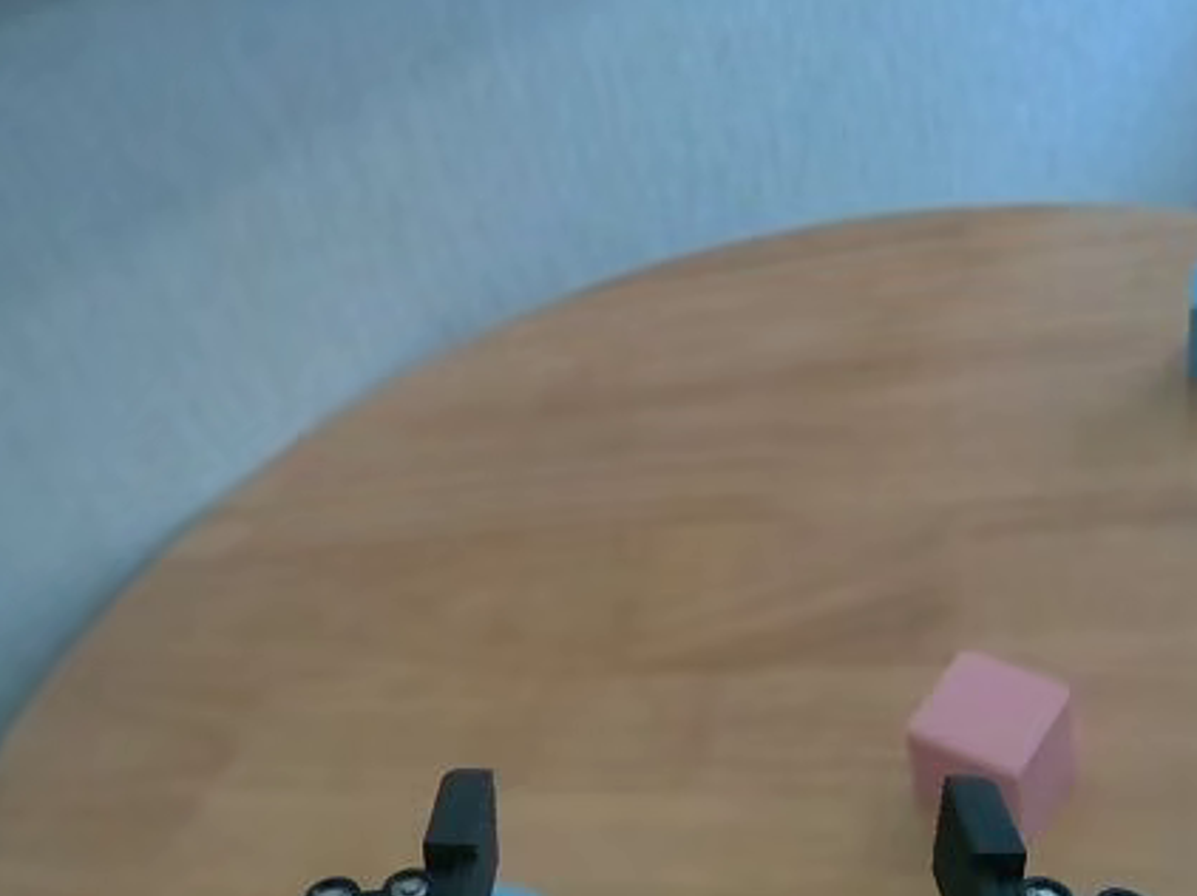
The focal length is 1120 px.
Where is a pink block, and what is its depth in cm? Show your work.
Pixel: (991, 724)
Opposite edges: (912, 721), (1074, 764)
Size in the image = √((1074 - 912)² + (764 - 721)²) = 168 px
Physical size ≈ 4.2 cm
Depth = focal length × physical size / size in the image = 1120 × 4.2 / 168 = 28.0 cm
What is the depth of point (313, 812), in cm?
34.9
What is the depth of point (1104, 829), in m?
0.272
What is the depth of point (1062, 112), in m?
1.052
